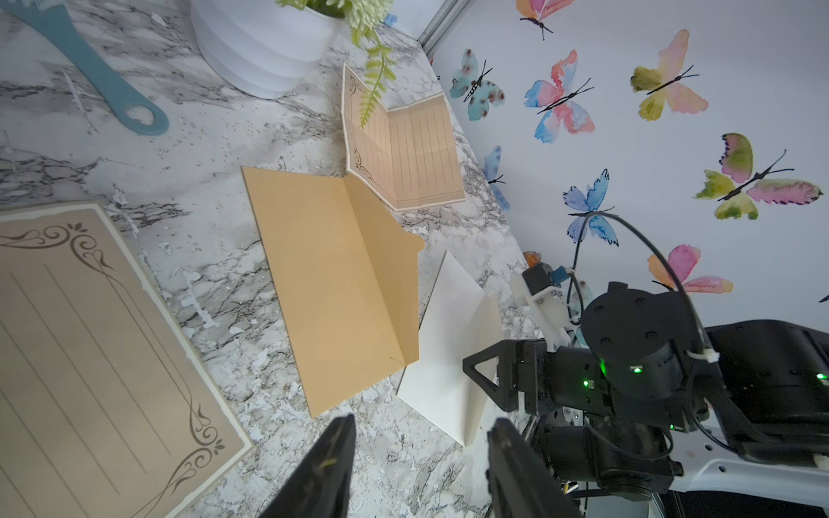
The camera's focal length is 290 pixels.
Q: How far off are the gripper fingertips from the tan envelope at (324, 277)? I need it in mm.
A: 222 mm
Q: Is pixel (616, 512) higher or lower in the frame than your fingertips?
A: lower
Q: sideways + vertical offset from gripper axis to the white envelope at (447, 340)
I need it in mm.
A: right by 39 mm / down by 170 mm
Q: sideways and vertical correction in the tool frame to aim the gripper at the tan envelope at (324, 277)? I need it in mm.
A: left by 95 mm / down by 56 mm
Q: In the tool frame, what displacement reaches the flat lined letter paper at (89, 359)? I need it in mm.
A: left by 192 mm / down by 34 mm / forward by 65 mm
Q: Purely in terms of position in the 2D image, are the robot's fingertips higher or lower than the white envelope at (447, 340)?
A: lower
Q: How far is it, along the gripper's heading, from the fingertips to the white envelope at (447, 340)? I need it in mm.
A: 237 mm
